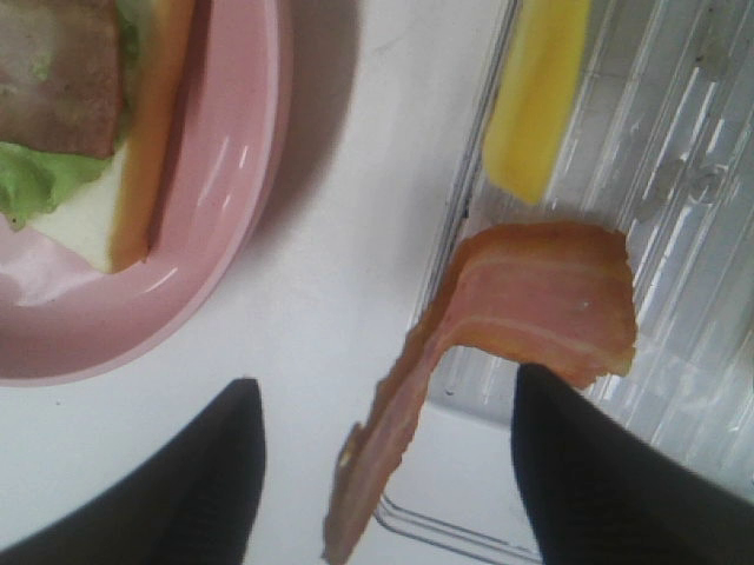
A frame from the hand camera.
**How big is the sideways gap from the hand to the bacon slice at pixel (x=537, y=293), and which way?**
right: 0.048 m

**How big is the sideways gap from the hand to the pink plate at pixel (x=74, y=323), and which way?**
left: 0.099 m

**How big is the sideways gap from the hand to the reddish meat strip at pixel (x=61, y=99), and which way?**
left: 0.080 m

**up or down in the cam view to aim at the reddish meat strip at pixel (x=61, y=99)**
up

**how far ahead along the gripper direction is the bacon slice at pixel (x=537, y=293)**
0.057 m

